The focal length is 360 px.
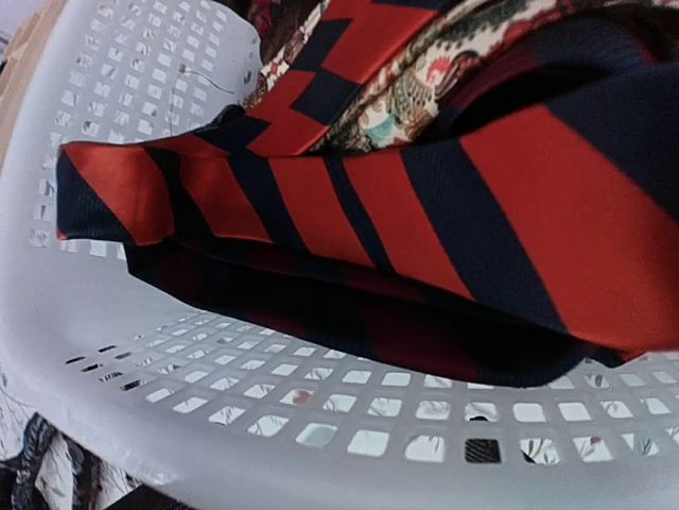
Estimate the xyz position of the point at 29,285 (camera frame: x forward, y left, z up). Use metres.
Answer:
(0.101, 0.118, -0.012)

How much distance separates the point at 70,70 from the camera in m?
0.113

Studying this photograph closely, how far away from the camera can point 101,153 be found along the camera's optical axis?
0.344 feet

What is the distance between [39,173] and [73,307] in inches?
2.18

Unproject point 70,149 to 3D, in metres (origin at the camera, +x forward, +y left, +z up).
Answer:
(0.101, 0.097, 0.037)

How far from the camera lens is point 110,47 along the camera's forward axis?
129 millimetres

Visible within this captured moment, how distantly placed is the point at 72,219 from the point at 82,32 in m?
0.092

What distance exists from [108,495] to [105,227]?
229mm

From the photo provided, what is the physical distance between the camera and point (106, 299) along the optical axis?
129mm

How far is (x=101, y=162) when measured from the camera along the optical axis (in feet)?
0.344

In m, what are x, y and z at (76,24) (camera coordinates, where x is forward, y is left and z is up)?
(0.111, 0.120, 0.103)

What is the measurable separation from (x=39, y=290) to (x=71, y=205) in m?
0.037

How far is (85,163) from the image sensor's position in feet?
0.336

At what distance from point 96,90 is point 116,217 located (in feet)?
0.232

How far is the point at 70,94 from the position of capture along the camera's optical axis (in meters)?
0.116

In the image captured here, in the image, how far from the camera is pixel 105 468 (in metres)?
0.194

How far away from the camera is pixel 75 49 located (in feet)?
0.372
